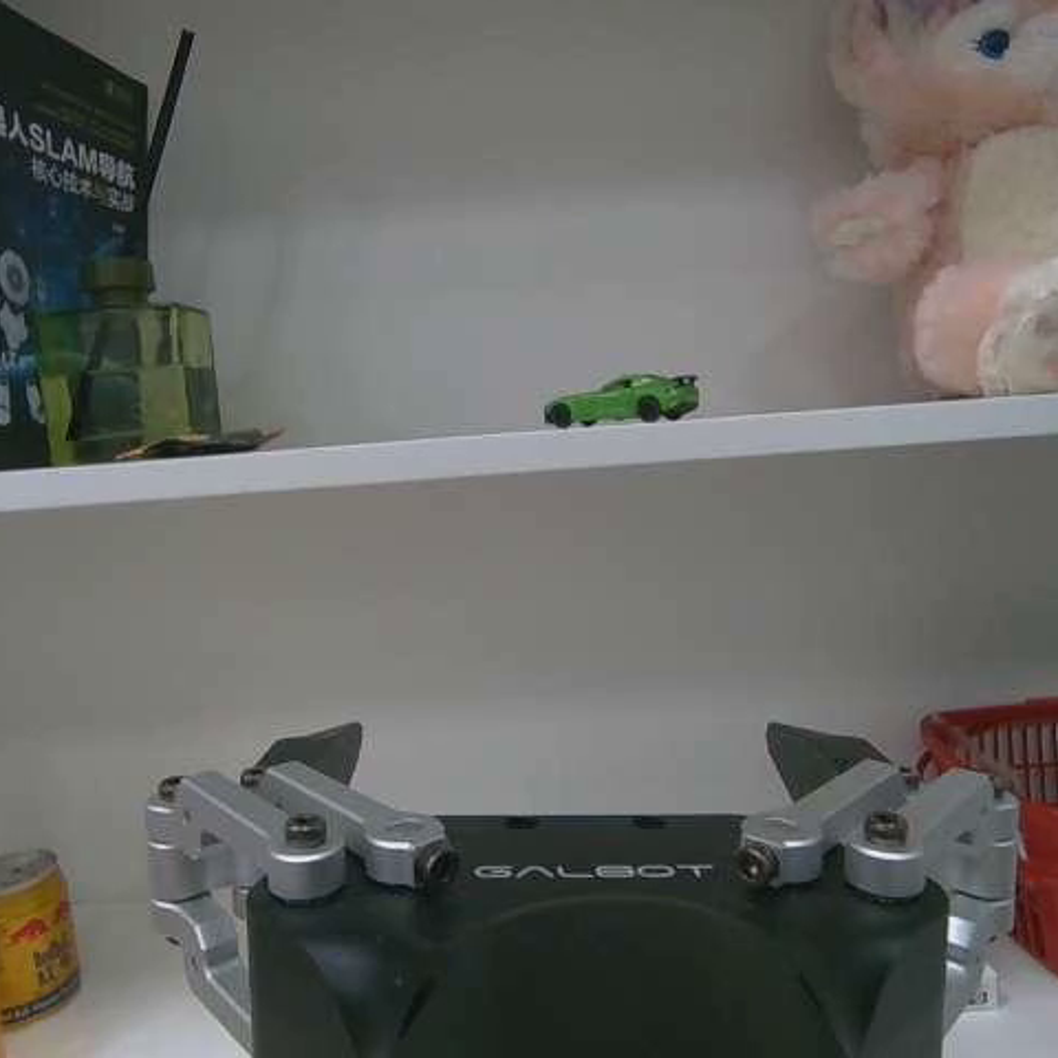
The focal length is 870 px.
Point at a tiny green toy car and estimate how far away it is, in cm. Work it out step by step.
Location: (646, 397)
Opposite edges: (546, 406), (700, 394)
Span in pixels = √((700 − 546)² + (406 − 394)²) = 154 px
Physical span ≈ 8.0 cm
Depth = focal length × physical span ÷ span in pixels = 870 × 8.0 ÷ 154 = 45.2 cm
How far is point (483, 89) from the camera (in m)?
0.596
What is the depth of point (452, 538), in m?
0.641
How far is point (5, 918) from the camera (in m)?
0.527
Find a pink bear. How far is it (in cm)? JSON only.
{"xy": [1010, 219], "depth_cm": 47.6}
